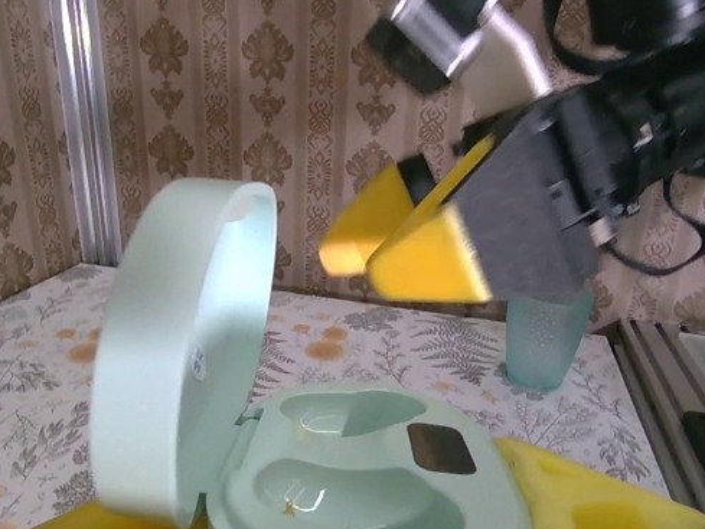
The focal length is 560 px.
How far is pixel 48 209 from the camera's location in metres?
0.747

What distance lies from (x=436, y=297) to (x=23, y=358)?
0.515 m

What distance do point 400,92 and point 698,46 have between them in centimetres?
45.9

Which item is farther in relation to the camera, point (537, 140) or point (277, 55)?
point (277, 55)

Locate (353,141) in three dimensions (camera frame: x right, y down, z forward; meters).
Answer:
(0.002, -0.153, 0.707)

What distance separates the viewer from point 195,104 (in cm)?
74.3

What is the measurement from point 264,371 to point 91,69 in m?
0.490

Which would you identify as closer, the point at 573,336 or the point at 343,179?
the point at 573,336

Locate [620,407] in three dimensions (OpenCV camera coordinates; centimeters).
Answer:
(25.0, 13.3, 51.5)

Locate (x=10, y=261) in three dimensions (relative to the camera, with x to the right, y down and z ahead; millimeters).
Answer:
(-423, -4, 695)

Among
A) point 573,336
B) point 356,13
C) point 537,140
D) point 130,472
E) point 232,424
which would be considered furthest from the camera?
point 356,13

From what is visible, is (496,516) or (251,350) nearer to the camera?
(496,516)

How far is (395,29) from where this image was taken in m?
0.233

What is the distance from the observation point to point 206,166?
0.768 m

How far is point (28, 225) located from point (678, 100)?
73.4 cm

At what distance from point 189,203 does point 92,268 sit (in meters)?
0.795

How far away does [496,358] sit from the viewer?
593mm

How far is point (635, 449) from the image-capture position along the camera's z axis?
45.8 cm

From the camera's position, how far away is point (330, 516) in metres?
0.069

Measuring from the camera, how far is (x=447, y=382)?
1.790 ft

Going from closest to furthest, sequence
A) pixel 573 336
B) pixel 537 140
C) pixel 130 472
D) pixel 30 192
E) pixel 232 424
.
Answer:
pixel 130 472, pixel 232 424, pixel 537 140, pixel 573 336, pixel 30 192

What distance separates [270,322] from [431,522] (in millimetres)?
597

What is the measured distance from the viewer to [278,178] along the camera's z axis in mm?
747
